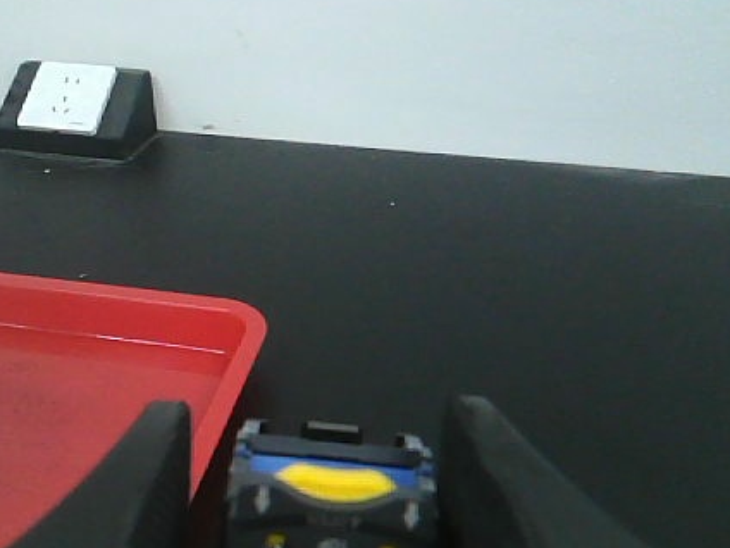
The real-world distance between pixel (615, 350) and pixel (624, 521) is approximately 15.7cm.
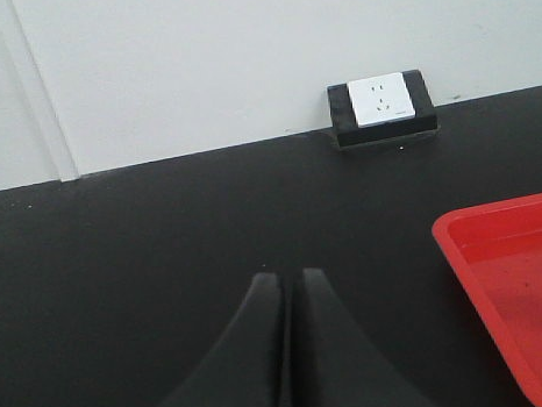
The real-world distance between pixel (77, 151) and pixel (387, 159) is approximately 49.2cm.
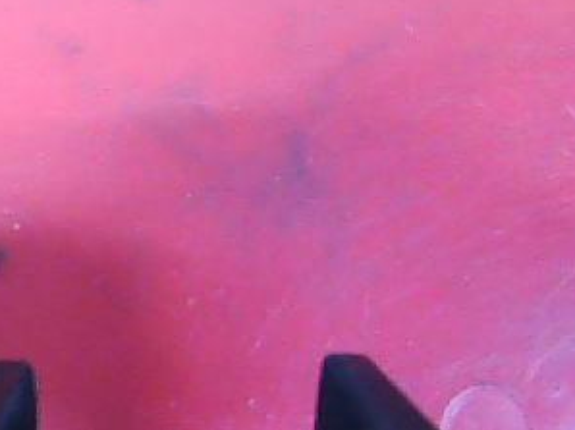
The real-world distance between pixel (506, 78) and pixel (342, 74) is approximately 2.9cm.
